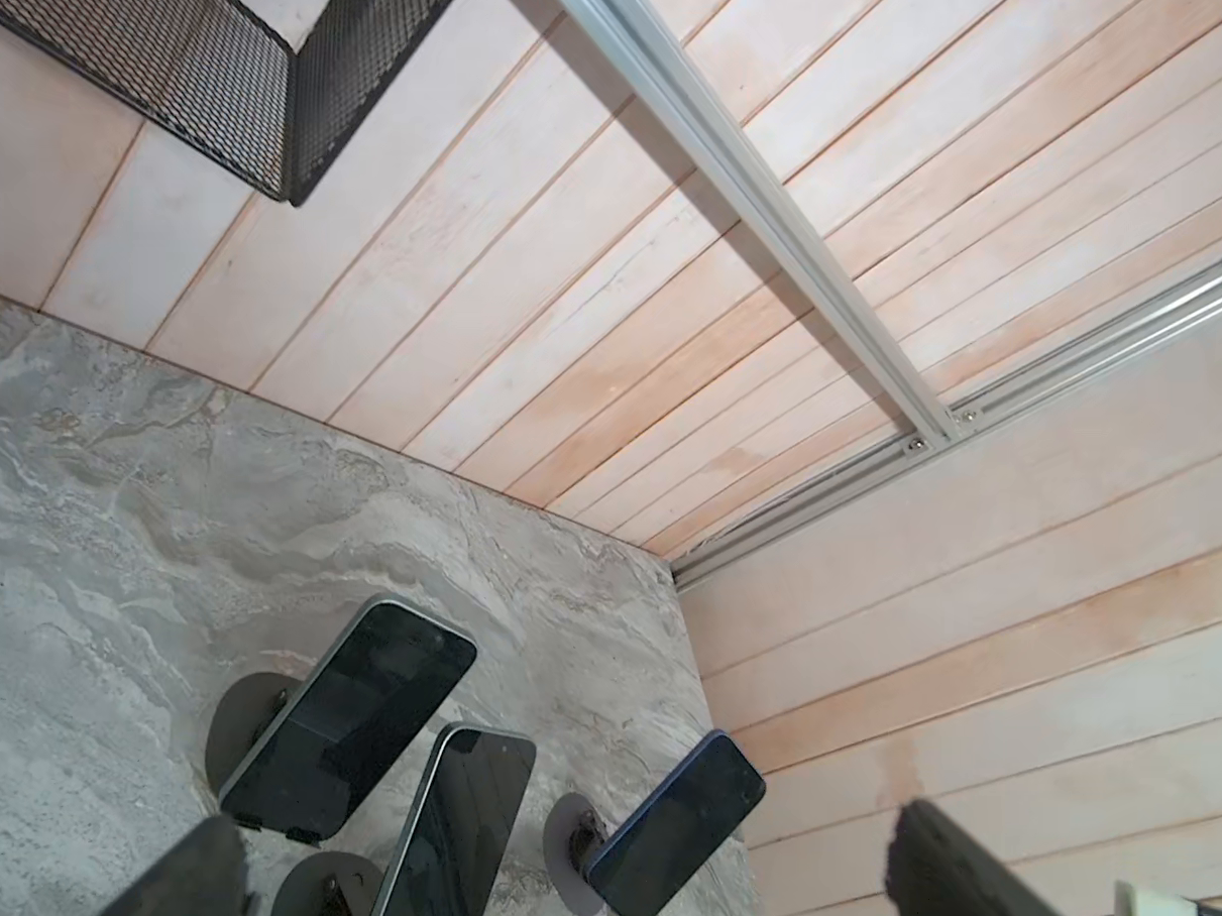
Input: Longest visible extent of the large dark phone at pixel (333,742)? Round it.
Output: 6 inches
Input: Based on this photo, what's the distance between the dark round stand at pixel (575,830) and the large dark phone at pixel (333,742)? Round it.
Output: 12 inches
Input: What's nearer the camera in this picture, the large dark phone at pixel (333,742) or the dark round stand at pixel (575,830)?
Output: the large dark phone
